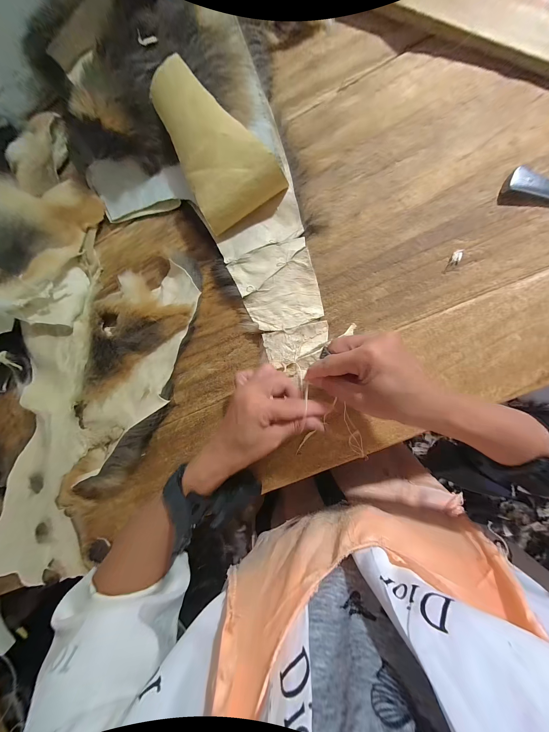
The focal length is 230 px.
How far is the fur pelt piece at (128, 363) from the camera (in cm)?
31.3
